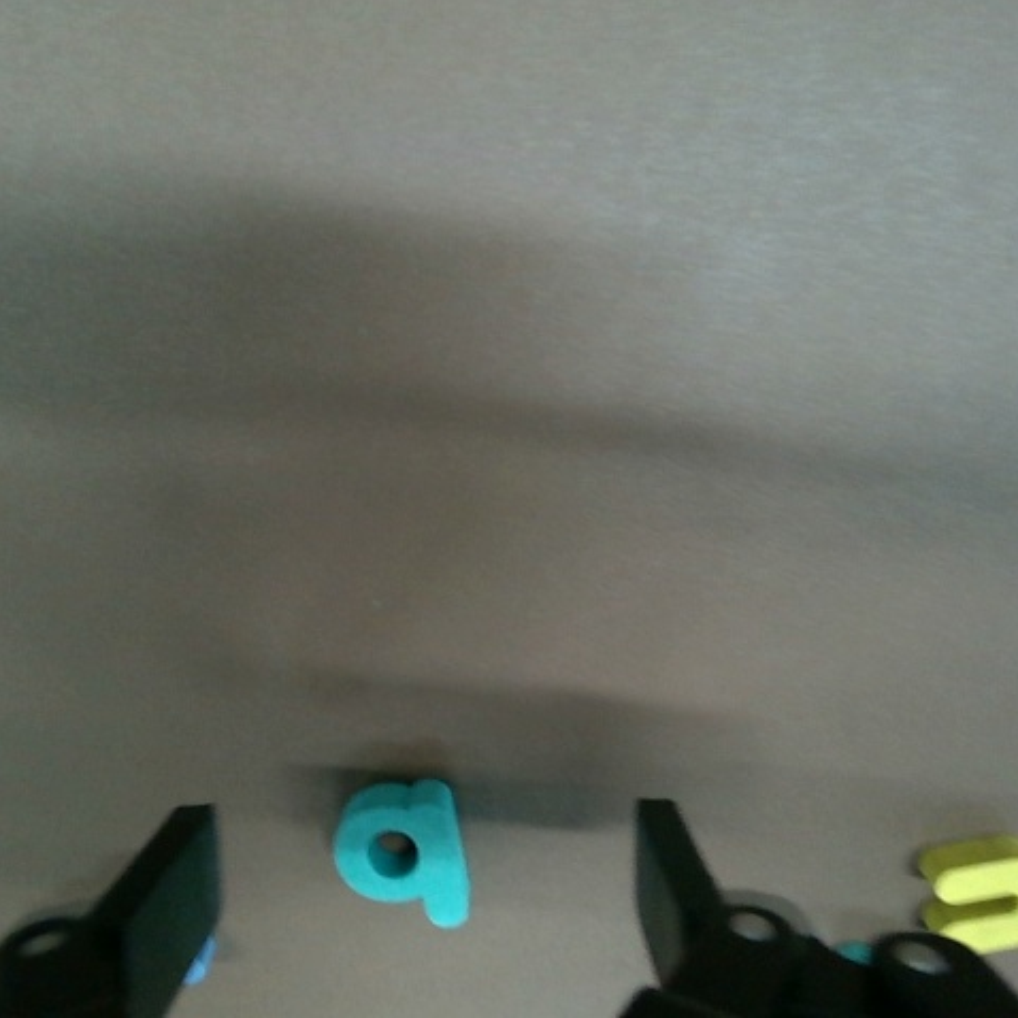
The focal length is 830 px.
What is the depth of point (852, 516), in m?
0.148
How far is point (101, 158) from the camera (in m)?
0.129
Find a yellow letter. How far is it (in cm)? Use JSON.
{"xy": [987, 893], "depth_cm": 16.7}
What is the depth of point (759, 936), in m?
0.106
